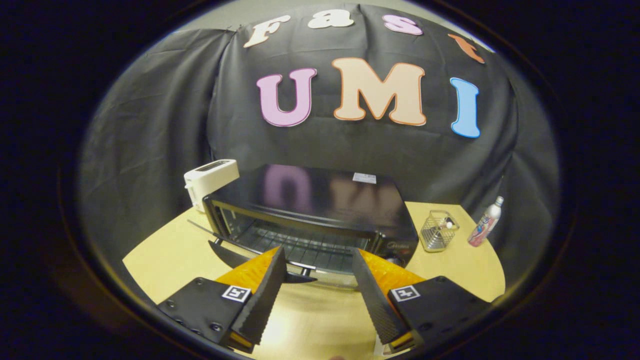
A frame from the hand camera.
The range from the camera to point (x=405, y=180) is 62 centimeters.
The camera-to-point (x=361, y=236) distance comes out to 18 centimeters.
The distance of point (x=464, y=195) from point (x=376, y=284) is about 77 centimeters.
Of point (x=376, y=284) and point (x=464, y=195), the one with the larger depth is point (x=464, y=195).
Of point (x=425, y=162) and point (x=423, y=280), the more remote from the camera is point (x=425, y=162).
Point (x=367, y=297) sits 8 centimeters from the camera.
